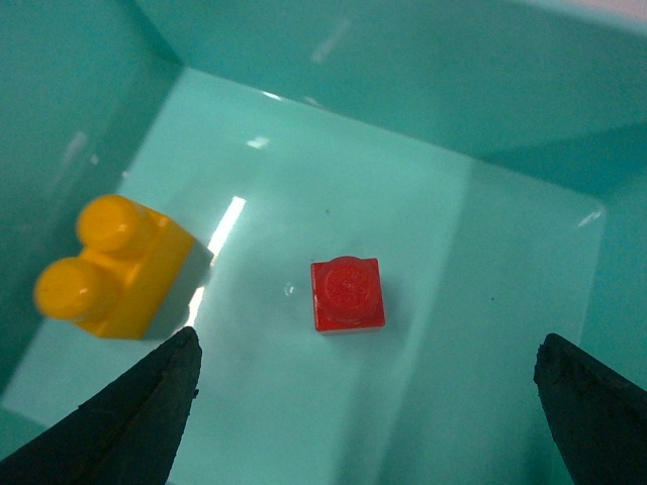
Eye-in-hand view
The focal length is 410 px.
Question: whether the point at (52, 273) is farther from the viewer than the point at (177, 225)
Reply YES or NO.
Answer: NO

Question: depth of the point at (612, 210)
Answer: About 20.8 cm

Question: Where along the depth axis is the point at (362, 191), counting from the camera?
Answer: About 22.0 cm

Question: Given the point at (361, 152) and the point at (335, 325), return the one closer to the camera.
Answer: The point at (335, 325)

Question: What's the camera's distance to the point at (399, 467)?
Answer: About 19.1 cm

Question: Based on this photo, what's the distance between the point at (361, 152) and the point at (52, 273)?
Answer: About 15.7 cm

